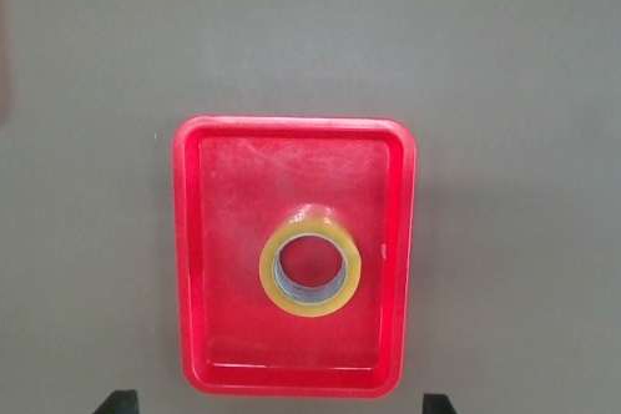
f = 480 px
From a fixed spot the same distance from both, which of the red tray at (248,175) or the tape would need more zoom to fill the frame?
the tape
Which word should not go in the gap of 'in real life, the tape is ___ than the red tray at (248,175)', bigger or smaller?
bigger
